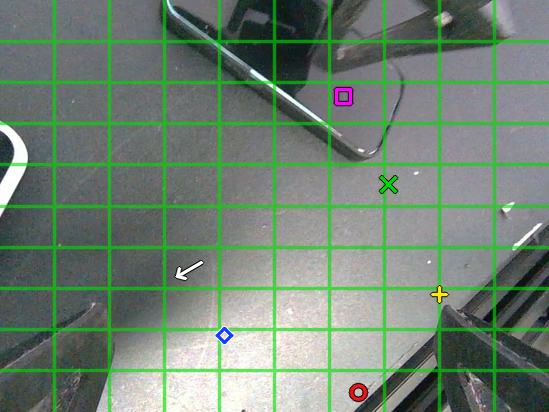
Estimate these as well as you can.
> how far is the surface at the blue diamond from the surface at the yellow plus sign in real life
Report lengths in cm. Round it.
~15 centimetres
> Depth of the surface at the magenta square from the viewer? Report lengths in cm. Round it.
~23 centimetres
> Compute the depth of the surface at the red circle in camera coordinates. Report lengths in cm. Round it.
~20 centimetres
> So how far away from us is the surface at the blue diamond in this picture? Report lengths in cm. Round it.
~17 centimetres
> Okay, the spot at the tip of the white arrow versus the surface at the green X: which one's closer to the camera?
the spot at the tip of the white arrow
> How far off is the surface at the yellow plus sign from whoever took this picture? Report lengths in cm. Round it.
~24 centimetres
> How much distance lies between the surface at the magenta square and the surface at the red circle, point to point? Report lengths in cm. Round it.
~18 centimetres
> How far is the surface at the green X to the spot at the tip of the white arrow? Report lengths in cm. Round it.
~14 centimetres
